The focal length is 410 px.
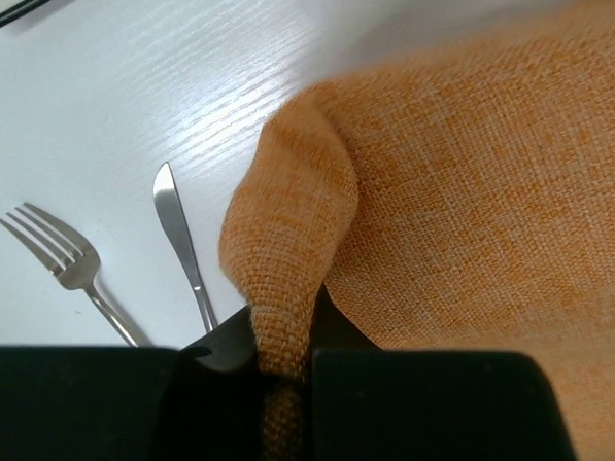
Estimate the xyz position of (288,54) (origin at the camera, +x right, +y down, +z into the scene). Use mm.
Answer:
(-9, -81, 186)

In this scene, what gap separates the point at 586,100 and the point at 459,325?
0.288ft

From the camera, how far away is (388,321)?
0.154m

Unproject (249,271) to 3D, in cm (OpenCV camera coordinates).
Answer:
(-1.4, 1.0, 9.7)

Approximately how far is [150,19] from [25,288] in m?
0.190

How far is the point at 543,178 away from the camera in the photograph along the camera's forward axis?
13.1 cm

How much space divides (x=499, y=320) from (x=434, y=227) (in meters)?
0.048

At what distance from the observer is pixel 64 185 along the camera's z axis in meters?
0.226

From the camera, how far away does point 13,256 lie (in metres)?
0.250

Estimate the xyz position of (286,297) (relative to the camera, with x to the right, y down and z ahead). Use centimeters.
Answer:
(-0.5, 1.6, 9.4)

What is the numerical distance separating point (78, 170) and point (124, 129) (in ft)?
0.125

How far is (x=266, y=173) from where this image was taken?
0.114 m

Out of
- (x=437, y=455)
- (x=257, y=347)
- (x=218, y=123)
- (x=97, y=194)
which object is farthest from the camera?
(x=97, y=194)

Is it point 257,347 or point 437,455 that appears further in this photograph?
point 257,347

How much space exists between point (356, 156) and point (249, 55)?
9.1 centimetres

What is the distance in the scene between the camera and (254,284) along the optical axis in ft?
0.312

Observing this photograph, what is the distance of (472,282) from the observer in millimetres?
145

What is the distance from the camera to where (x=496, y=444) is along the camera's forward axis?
0.094ft

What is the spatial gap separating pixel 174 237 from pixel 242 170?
0.060 meters

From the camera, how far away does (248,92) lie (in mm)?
196

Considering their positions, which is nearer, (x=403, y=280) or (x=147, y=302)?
(x=403, y=280)

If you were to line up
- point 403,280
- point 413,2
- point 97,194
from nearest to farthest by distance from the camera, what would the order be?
point 403,280
point 413,2
point 97,194

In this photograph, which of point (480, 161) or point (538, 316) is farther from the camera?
point (538, 316)
